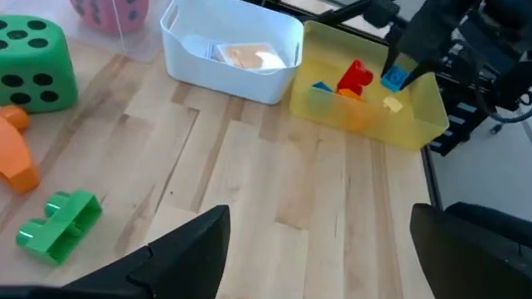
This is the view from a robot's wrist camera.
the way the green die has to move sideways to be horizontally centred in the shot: right.
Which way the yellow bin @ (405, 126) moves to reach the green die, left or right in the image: left.
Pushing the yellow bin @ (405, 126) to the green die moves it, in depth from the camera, closer
